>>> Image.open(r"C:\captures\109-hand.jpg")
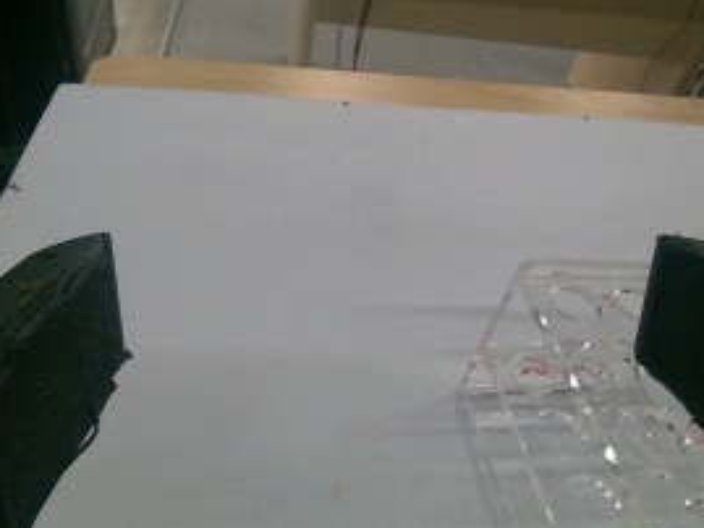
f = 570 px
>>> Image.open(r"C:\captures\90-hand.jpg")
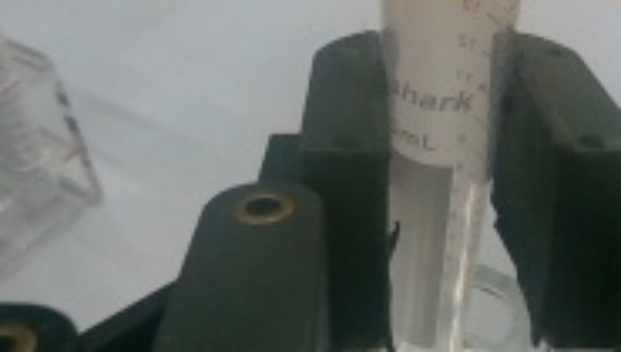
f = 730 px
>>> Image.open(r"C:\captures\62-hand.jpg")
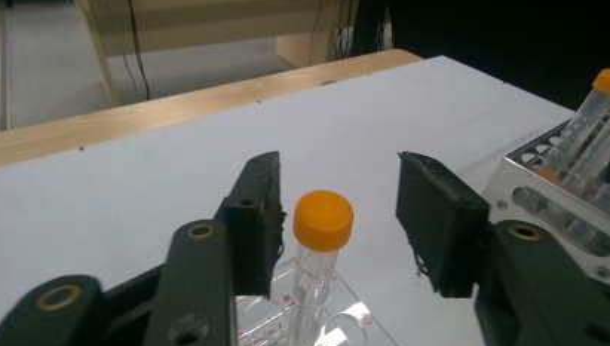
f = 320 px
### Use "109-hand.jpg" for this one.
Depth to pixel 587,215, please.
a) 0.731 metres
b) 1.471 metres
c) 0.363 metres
c)

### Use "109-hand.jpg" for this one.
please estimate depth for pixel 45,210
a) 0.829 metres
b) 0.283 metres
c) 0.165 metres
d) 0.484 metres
b)

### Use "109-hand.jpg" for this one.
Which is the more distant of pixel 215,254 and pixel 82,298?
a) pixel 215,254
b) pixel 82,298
a)

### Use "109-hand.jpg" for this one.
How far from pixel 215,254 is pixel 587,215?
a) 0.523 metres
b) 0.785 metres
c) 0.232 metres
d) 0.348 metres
c)

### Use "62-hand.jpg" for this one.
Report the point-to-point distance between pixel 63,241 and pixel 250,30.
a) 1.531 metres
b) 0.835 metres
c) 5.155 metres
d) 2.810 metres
a)

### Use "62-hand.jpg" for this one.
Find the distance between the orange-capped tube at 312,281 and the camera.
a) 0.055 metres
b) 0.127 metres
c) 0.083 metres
b)

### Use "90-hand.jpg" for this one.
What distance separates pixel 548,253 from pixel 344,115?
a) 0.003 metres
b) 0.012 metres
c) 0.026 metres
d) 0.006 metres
c)

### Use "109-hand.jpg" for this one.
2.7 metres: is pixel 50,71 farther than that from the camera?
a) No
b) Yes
a)

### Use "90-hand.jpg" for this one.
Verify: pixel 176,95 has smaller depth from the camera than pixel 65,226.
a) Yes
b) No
b)

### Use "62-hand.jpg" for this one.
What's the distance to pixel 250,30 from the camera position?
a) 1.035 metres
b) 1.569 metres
b)

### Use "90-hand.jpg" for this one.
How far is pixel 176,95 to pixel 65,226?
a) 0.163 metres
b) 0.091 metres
b)

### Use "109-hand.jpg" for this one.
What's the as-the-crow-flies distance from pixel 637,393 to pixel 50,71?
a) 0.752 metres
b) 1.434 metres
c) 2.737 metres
b)

